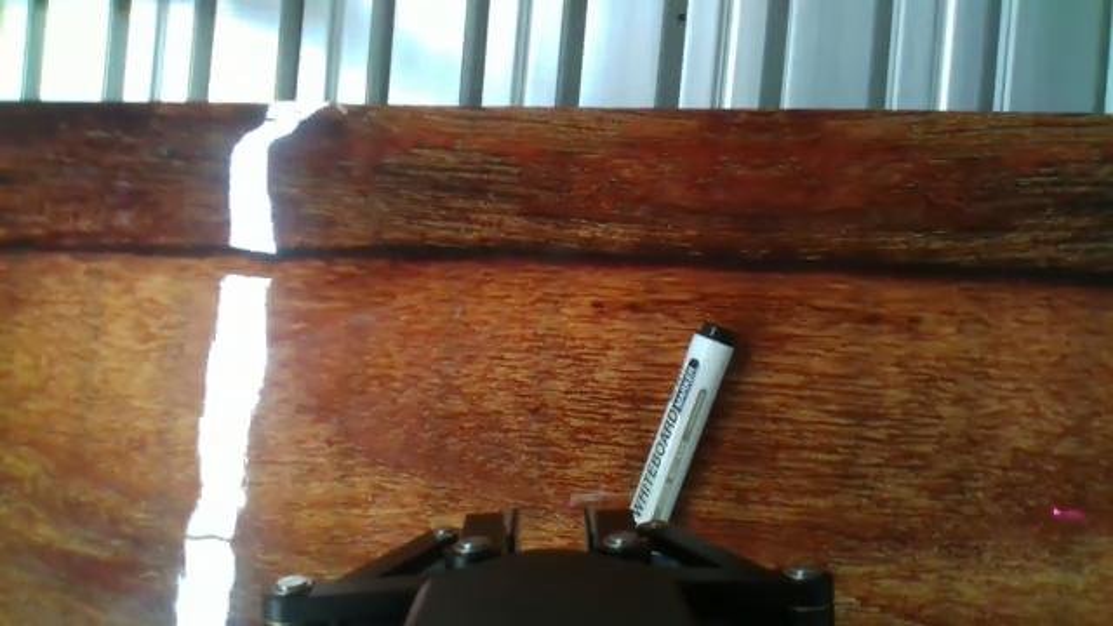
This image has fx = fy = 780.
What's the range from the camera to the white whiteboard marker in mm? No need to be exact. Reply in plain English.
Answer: 291 mm, roughly.
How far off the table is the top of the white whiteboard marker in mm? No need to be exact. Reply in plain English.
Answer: It reaches 15 mm.
